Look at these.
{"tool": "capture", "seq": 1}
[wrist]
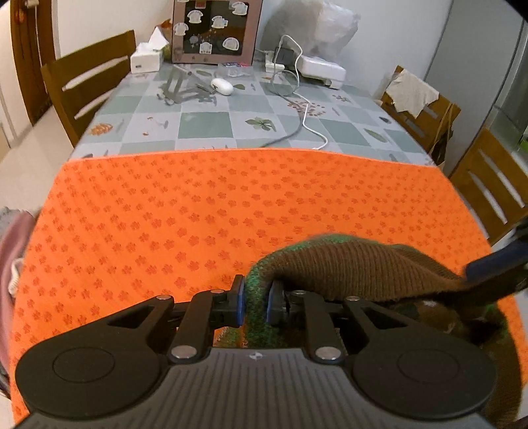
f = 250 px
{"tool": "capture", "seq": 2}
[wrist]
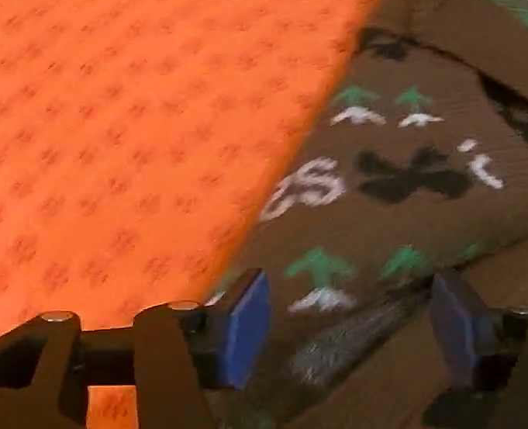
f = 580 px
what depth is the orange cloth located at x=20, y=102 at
27.3 cm

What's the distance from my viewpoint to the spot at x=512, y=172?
24.3 cm

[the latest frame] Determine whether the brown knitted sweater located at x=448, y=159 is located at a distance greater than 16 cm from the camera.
Yes

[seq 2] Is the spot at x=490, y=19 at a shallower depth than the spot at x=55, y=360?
No

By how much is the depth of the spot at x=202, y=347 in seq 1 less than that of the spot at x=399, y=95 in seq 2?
22.3 cm

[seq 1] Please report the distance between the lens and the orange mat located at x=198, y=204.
29.0 cm

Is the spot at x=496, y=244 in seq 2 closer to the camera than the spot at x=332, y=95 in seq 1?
Yes

